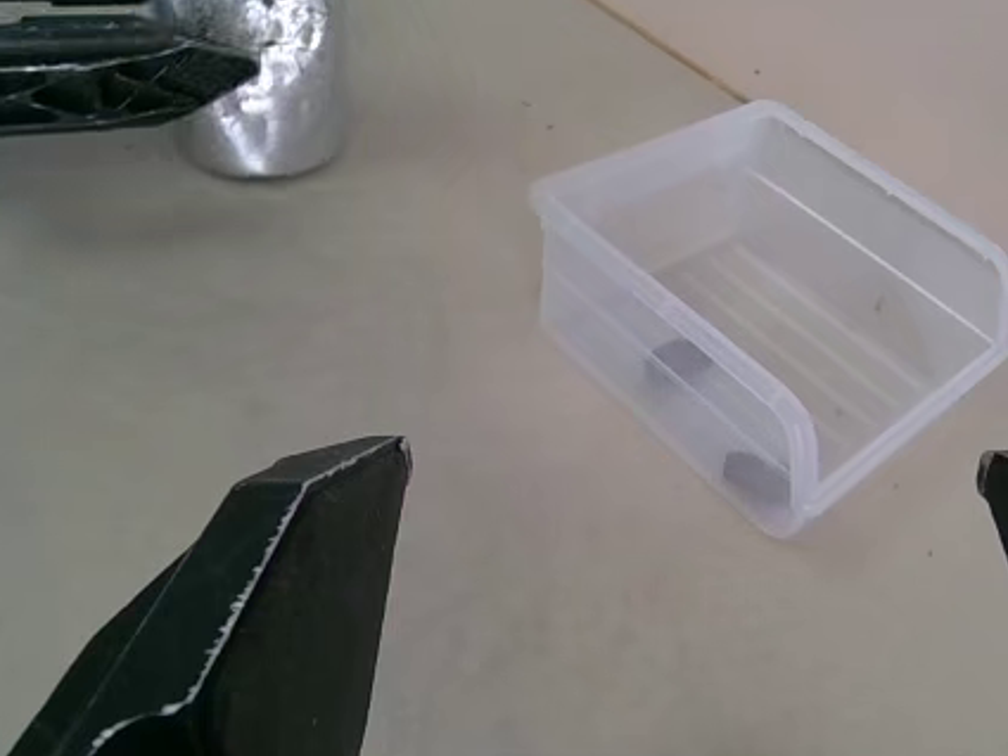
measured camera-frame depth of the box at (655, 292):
23.0 cm
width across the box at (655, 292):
11.0 cm
